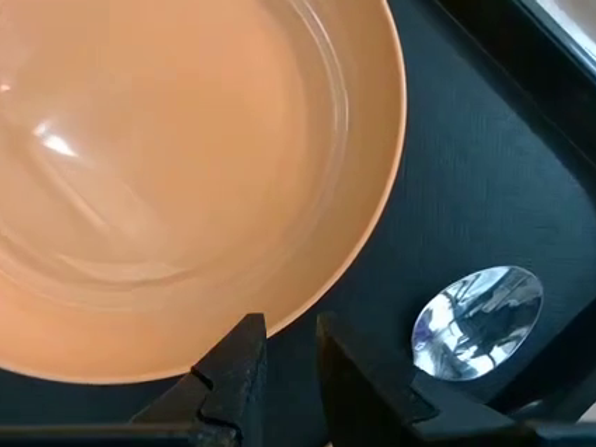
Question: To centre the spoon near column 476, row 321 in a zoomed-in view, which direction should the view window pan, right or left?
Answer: right

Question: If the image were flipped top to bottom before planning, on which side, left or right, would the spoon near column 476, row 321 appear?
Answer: right

